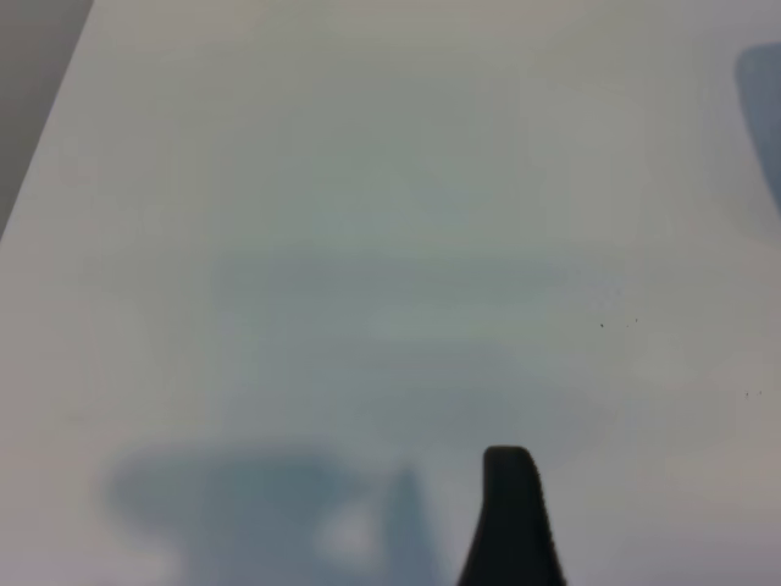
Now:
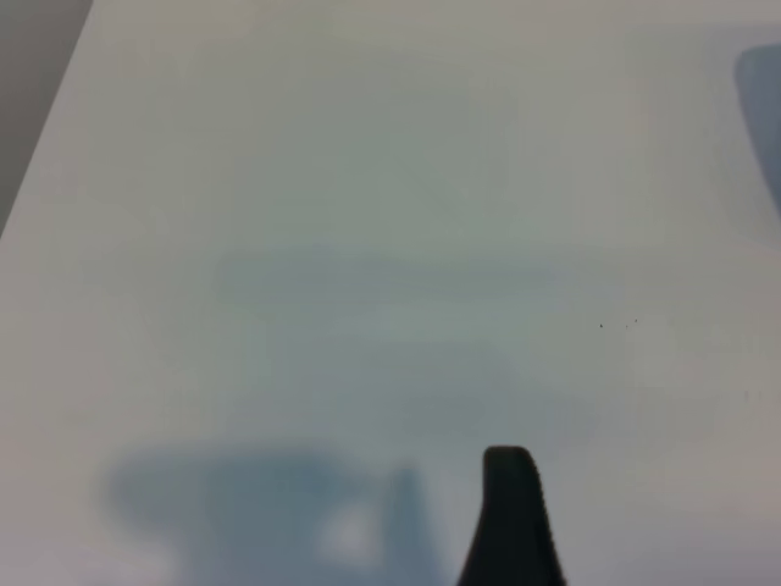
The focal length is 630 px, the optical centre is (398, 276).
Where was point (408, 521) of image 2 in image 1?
[407, 523]
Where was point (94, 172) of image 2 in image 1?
[94, 174]
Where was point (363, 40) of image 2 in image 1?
[363, 42]
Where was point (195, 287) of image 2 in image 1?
[195, 288]
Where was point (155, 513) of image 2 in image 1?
[154, 514]
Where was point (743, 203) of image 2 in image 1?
[744, 203]
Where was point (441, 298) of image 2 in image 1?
[440, 299]
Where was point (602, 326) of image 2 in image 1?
[602, 327]
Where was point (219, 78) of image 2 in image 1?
[219, 80]
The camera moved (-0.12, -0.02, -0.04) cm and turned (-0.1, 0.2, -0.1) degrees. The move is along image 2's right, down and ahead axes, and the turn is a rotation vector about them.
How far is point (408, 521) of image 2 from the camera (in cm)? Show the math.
In image 1: (407, 523)
Lens distortion: small
With the camera's turn undone = (407, 523) rotated by (0.1, -0.2, 0.1) degrees = (404, 522)
Parallax in x = 404 - 408 = -4 px, too small to triangulate
Depth ≈ 23.9 cm
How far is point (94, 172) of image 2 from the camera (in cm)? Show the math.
In image 1: (94, 174)
Lens distortion: small
With the camera's turn undone = (94, 174) rotated by (0.1, -0.2, 0.1) degrees = (91, 172)
Parallax in x = 91 - 94 = -3 px, too small to triangulate
Depth ≈ 33.3 cm
